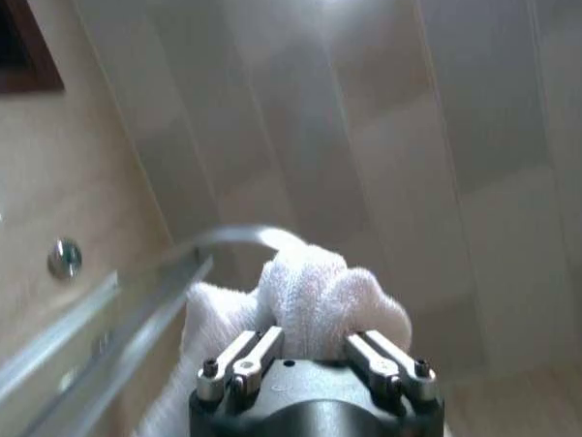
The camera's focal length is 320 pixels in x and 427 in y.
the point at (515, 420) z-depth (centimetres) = 112.4
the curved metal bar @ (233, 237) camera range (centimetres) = 94.2
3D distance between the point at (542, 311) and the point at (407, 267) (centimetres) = 50.5
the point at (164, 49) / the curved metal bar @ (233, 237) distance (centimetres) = 67.2
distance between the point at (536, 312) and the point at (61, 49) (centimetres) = 190.0
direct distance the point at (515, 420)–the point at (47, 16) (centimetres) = 198.0
